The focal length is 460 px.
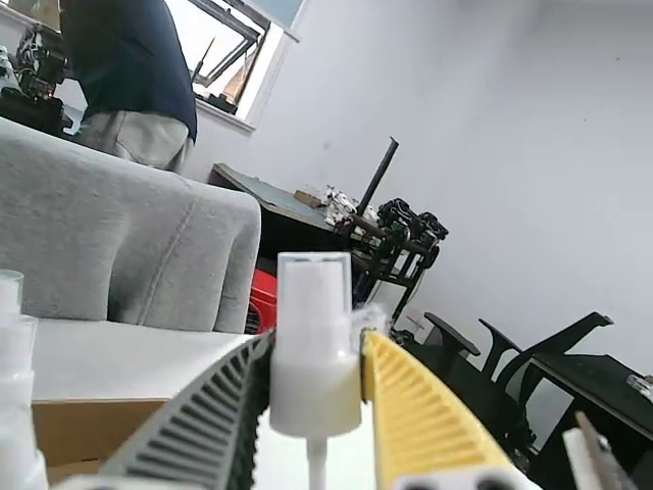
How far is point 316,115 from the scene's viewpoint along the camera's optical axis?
209.0cm

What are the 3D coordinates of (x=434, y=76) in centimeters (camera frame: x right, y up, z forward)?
(53.7, 85.8, 234.5)

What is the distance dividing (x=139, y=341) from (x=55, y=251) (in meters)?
0.126

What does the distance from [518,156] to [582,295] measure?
0.701m

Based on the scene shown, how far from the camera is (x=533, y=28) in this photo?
2.241m

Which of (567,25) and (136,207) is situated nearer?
(136,207)

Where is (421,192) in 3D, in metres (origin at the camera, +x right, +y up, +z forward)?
(0.502, 0.283, 2.470)

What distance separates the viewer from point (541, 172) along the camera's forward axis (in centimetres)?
204.9

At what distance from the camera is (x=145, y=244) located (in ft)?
1.607

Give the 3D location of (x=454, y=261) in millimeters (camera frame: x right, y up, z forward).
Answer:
(611, -81, 2232)

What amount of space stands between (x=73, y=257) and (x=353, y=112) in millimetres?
1890

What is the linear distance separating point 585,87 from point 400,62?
0.821 meters

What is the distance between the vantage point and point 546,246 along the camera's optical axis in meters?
1.954

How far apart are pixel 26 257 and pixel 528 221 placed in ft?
6.518

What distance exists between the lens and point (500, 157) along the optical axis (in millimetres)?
2201

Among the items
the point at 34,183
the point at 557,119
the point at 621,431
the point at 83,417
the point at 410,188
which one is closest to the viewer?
the point at 83,417

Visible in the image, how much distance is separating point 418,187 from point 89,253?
2.168 metres

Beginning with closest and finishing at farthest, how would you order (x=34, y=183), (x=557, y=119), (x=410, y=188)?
(x=34, y=183) → (x=557, y=119) → (x=410, y=188)

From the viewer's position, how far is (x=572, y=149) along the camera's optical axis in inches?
77.71

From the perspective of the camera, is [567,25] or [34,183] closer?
[34,183]

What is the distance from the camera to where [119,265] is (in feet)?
1.589

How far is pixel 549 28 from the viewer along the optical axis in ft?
7.174

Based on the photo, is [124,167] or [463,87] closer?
[124,167]
